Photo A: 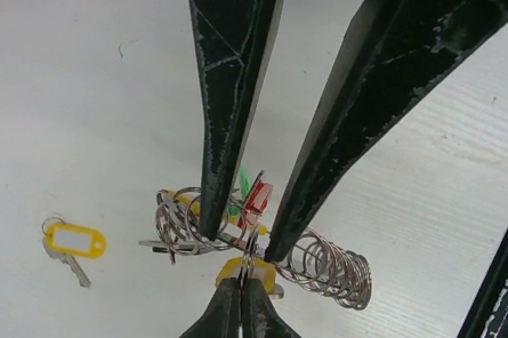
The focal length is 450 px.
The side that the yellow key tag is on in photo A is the left.
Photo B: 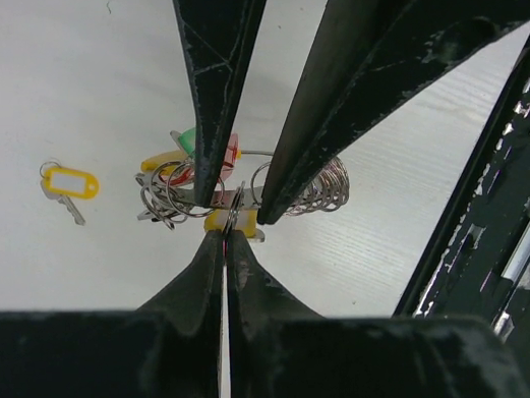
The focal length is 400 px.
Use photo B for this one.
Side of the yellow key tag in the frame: left.
